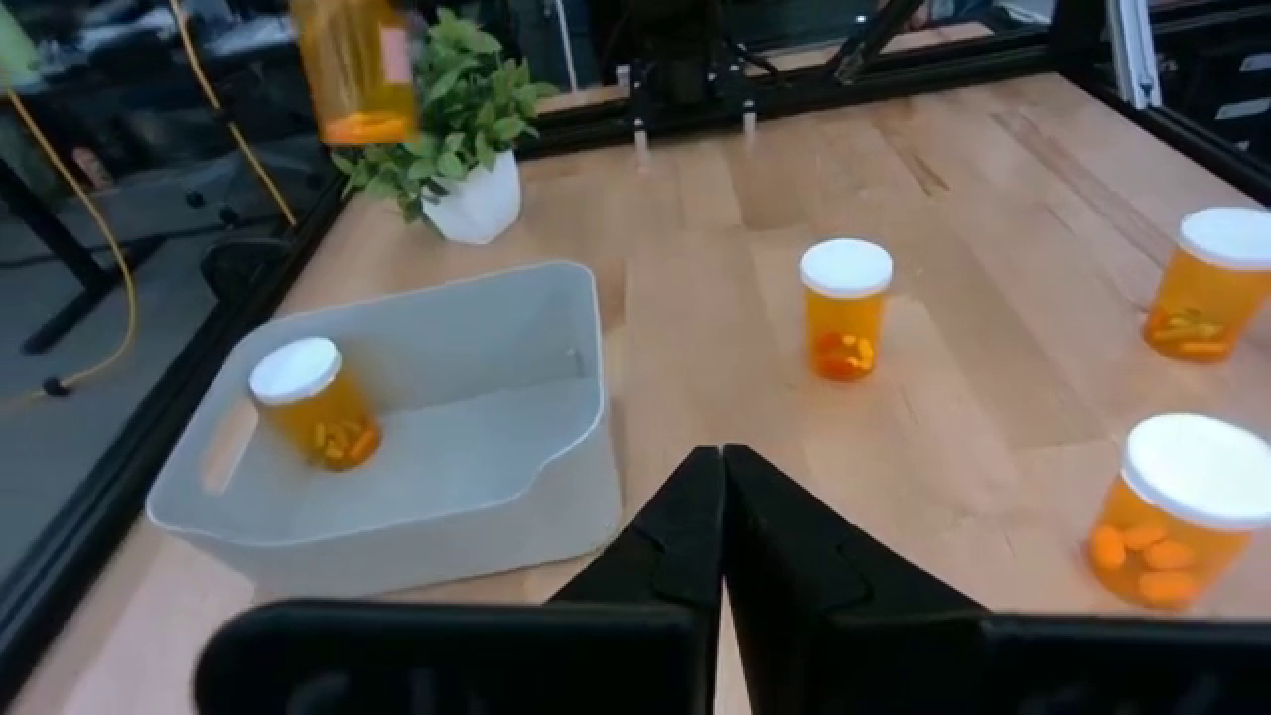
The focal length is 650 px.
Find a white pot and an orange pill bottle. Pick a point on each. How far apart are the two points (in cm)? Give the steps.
White pot: at (473, 211), depth ≈ 49.9 cm
Orange pill bottle: at (845, 267), depth ≈ 33.0 cm
Difference in the image plane ≈ 24.5 cm
Depth difference = 49.9 - 33.0 = 16.9 cm
Distance = √(difference in the image plane² + depth difference²) = √(24.5² + 16.9²) = 29.8 cm
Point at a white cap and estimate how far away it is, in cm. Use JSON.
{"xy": [1198, 459], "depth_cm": 21.7}
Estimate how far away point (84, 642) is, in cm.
30.5
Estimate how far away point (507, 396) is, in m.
0.388
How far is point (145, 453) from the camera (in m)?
0.378
